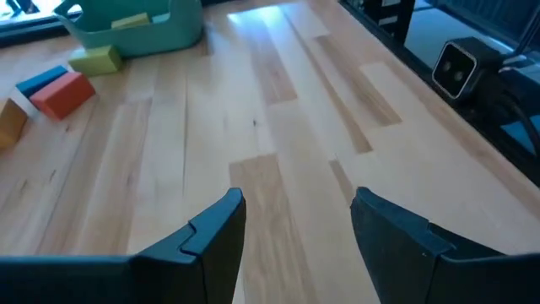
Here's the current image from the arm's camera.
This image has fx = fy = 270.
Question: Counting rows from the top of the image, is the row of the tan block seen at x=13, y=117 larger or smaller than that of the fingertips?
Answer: The row number is smaller for the tan block seen at x=13, y=117.

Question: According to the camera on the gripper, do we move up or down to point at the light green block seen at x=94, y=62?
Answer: Looks like up.

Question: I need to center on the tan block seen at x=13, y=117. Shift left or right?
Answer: Left.

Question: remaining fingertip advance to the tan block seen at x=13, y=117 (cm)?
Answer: Around 23.2 centimeters forward.

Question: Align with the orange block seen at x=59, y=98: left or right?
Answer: Left, judging by the image.

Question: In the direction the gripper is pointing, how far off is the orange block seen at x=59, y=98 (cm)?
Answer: The orange block seen at x=59, y=98 is 24.9 centimeters ahead.

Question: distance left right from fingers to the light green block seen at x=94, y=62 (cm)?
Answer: Something like 27.4 centimeters left.

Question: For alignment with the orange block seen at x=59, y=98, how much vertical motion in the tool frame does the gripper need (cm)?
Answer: That's 0.5 centimeters up, gripper frame.

